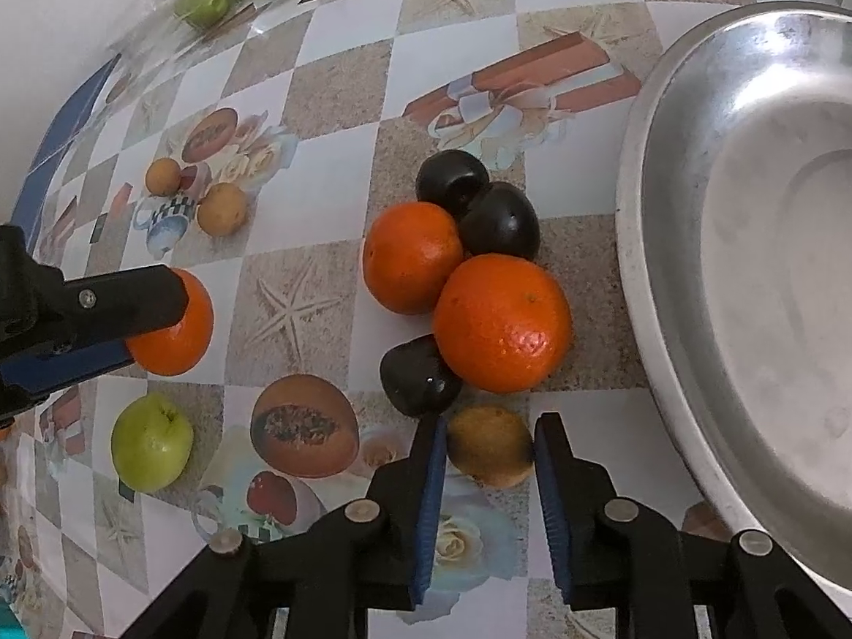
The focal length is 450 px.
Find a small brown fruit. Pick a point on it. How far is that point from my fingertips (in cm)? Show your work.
Where the fingertips would meet: pixel (490, 435), depth ≈ 12.9 cm
Small brown fruit: pixel (489, 444), depth ≈ 12.4 cm
Forward = object depth - fingertip depth = 12.4 - 12.9 = -0.5 cm
Right of the fingertips ≈ 0.0 cm
Down from the fingertips ≈ 0.1 cm
Total distance = √(forward² + right² + down²) = √((-0.5)² + 0.0² + 0.1²) = 0.5 cm
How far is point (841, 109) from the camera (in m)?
0.14
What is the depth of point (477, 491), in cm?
13.8
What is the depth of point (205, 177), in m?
0.22
